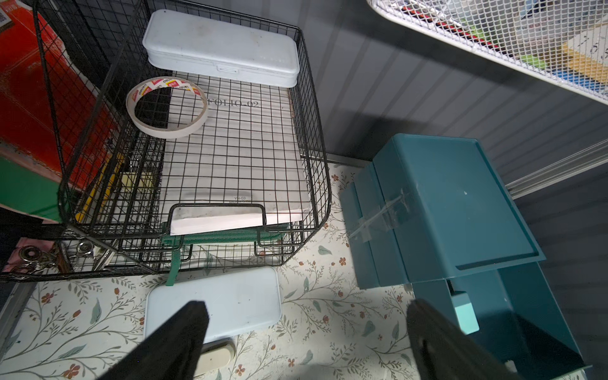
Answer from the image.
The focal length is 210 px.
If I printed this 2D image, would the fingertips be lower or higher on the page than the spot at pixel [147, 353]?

In the 2D image, the fingertips appear higher than the spot at pixel [147, 353].

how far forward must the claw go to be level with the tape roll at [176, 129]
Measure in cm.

Close to 18.2 cm.

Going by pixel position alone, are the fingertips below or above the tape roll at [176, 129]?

In the frame, the fingertips are below the tape roll at [176, 129].

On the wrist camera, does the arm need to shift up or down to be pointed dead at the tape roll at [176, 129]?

Camera frame says up.

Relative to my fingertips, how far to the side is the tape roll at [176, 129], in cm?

About 14.4 cm left, I think.

